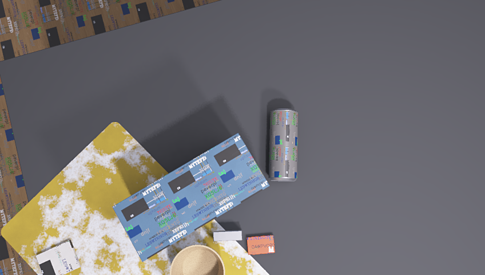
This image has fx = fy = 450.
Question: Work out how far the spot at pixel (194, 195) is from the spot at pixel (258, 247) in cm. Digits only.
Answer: 20.8

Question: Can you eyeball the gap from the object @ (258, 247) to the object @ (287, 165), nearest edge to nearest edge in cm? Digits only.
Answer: 10.1

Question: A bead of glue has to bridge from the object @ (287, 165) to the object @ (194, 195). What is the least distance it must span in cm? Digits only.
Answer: 1.5

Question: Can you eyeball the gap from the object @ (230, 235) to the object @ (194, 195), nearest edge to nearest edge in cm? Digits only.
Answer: 1.9

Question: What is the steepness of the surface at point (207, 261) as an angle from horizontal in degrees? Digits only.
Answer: 0

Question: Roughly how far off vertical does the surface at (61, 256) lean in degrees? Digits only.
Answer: 90

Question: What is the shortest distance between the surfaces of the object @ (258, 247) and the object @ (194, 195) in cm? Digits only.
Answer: 6.0

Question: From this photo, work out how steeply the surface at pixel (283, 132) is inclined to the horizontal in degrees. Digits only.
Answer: 7

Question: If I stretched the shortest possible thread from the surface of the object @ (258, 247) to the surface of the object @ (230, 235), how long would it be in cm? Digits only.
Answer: 0.9

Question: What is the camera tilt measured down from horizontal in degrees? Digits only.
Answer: 82

